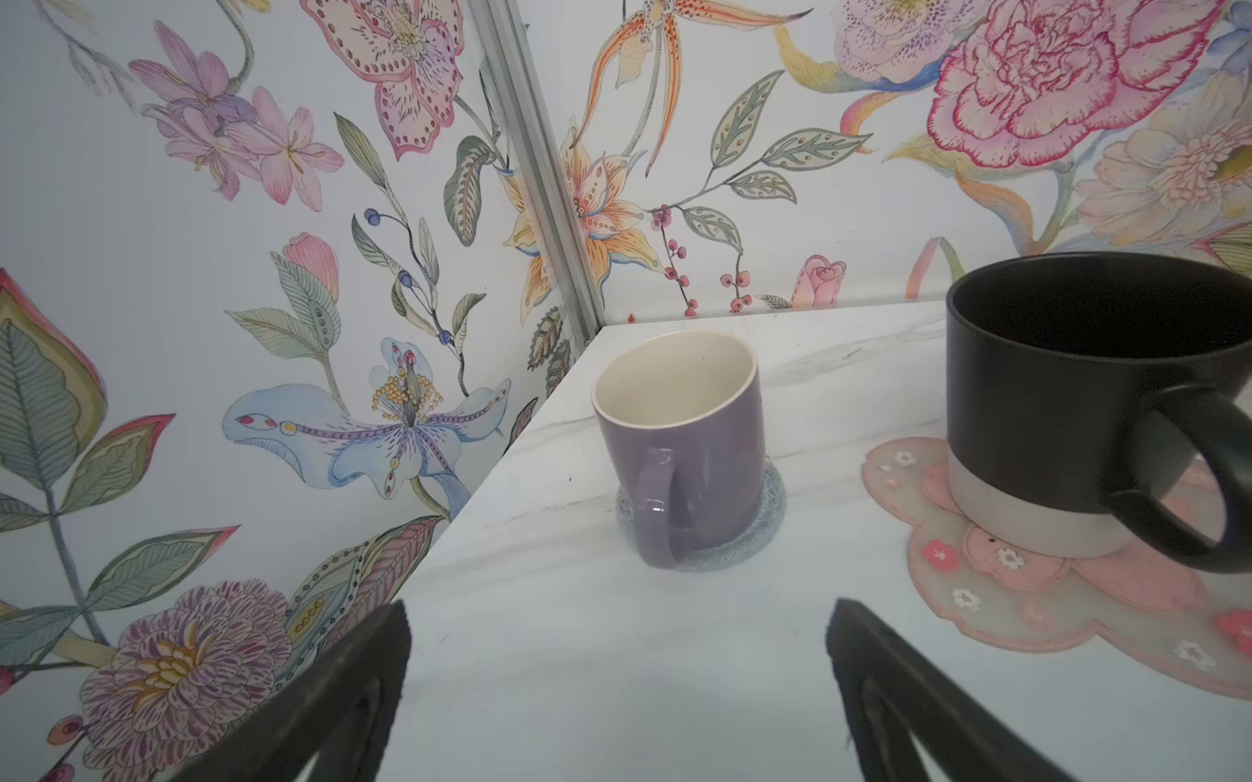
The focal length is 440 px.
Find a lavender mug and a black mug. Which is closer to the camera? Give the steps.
Lavender mug: pixel (688, 457), depth ≈ 19.7 cm
Black mug: pixel (1063, 378), depth ≈ 14.9 cm
Depths: 14.9 < 19.7
Answer: black mug
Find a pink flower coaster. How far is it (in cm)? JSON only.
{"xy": [1028, 601], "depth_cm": 18.4}
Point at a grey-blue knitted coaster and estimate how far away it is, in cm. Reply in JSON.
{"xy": [706, 560], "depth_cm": 23.9}
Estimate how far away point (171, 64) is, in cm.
23.1
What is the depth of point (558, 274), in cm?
54.3
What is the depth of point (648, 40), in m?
0.411
